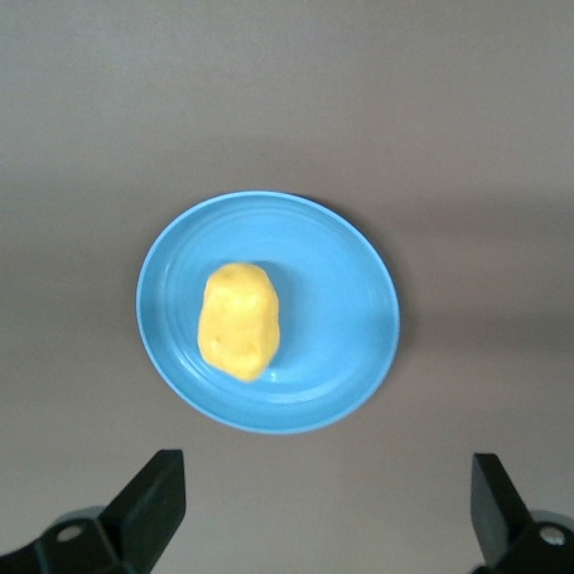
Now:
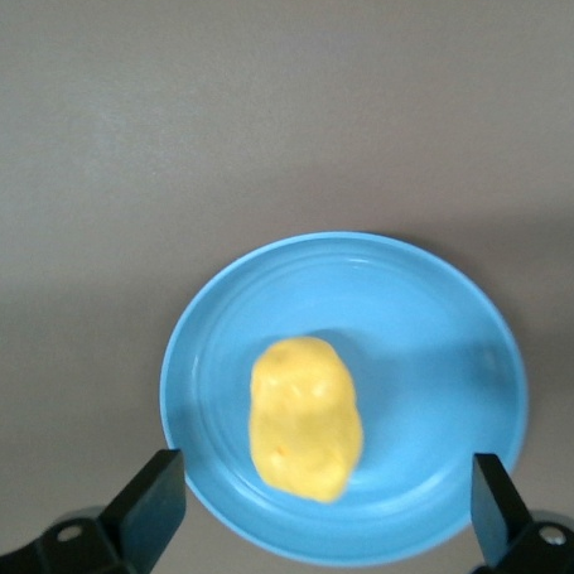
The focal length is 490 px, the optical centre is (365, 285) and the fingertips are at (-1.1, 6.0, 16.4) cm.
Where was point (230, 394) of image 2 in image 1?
[188, 294]
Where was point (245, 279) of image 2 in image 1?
[212, 214]
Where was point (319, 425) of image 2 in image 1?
[248, 326]
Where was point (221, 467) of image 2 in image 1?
[173, 346]
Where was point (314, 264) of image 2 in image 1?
[266, 212]
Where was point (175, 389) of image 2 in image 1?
[150, 286]
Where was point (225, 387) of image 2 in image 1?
[185, 289]
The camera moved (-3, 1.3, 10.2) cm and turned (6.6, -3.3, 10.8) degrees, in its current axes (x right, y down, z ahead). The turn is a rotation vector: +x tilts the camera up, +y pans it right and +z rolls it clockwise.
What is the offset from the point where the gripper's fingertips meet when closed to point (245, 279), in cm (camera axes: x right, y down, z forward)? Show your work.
Match in image 1: (212, 214)
Lens distortion: small
Without the rotation = (212, 214) rotated by (-6.6, 3.3, -10.8) degrees = (238, 298)
Parallax in y = 298 - 279 = 19 px
Pixels from centre = 298 - 285 = 13 px
Depth = (focal length × move down - pixels from centre × move ahead) / parallax = (490 × 1.3 - 13 × 10.2) / 19 = (637 - 132.6) / 19 = 504.4 / 19 = 26.5 cm
Right of the camera = (x - centre x) × depth / focal length = (245 - 365) × 26.5 / 490 = -6.5 cm
Down from the camera = (y - centre y) × depth / focal length = (279 - 285) × 26.5 / 490 = -0.3 cm
Offset = (right, down, depth) - fingertips = (-6.5, -0.3, 26.5) - (-1.1, 6.0, 16.4) = (-5.4, -6.3, 10.1) cm
Between the fingers? no
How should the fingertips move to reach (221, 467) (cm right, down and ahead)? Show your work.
Match in image 1: (173, 346)
Lens distortion: small
Without the rotation = (173, 346) rotated by (-6.6, 3.3, -10.8) degrees = (220, 435)
Parallax in y = 435 - 467 = -32 px
Pixels from centre = 435 - 285 = 150 px
Depth = (focal length × move down - pixels from centre × move ahead) / parallax = (490 × 1.3 - 150 × 10.2) / (-32) = (637 - 1530) / (-32) = -893 / (-32) = 27.9 cm
Right of the camera = (x - centre x) × depth / focal length = (221 - 365) × 27.9 / 490 = -8.2 cm
Down from the camera = (y - centre y) × depth / focal length = (467 - 285) × 27.9 / 490 = 10.4 cm
Offset = (right, down, depth) - fingertips = (-8.2, 10.4, 27.9) - (-1.1, 6.0, 16.4) = (-7.1, 4.4, 11.5) cm
Between the fingers? no
